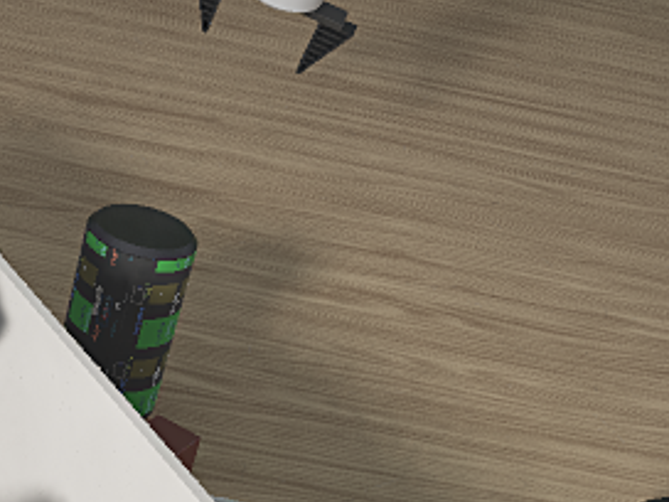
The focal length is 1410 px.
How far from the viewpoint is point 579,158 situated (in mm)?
1564

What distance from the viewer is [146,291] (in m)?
0.798

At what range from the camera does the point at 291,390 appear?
945 millimetres

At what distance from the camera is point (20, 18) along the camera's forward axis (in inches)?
59.07
